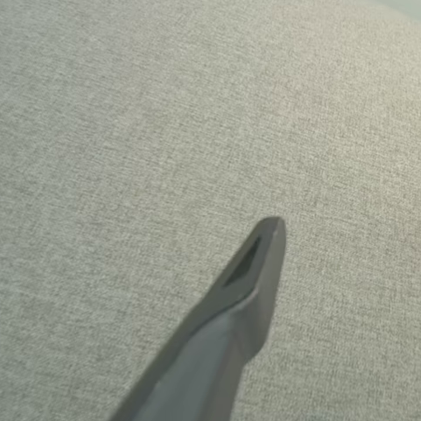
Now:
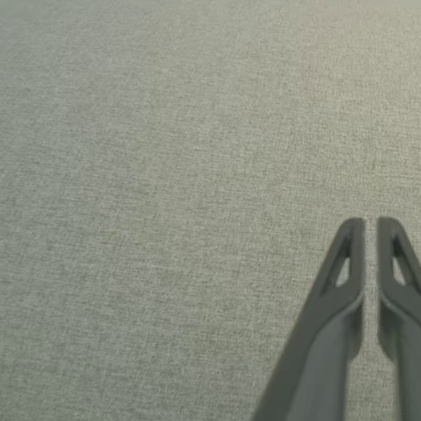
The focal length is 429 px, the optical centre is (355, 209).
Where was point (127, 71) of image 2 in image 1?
[45, 31]
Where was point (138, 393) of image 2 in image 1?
out of view
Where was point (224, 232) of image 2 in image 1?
[118, 259]
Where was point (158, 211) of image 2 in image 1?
[41, 219]
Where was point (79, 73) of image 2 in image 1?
out of view
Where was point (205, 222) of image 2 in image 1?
[96, 243]
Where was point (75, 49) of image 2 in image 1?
out of view
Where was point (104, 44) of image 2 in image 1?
out of view
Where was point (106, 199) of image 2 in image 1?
out of view
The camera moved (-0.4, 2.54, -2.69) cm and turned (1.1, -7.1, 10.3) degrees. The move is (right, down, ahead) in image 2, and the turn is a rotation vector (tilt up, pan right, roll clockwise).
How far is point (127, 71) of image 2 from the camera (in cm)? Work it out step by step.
Same point in image 1: (45, 31)
Lens distortion: too large to triangulate
Depth: about 25.8 cm
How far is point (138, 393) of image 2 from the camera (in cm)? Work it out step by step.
Same point in image 1: out of view, so can't triangulate
Depth: about 15.9 cm
